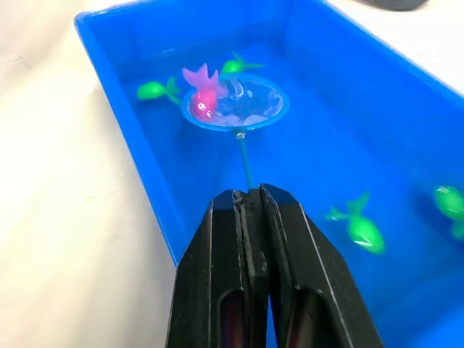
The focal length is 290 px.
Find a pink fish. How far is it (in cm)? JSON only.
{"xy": [210, 90], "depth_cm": 22.3}
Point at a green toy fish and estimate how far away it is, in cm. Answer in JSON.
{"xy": [154, 90], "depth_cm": 25.3}
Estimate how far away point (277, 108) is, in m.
0.207
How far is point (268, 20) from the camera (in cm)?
28.7
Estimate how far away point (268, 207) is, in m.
0.075
